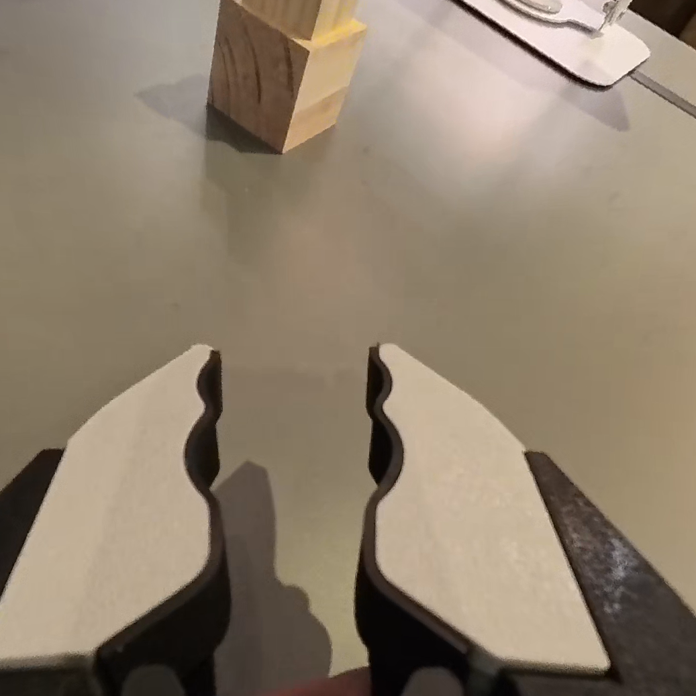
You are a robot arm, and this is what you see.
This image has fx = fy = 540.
distance from pixel column 334, row 82 to pixel column 68, row 572 in centimetres? around 27 cm
In three-dimensional space, how far apart are pixel column 25, row 132 and pixel column 637, row 617 in centimetres? around 27 cm
Give the depth of pixel column 68, row 572 relative to the camera. Report lengths in centimetres. around 7 cm
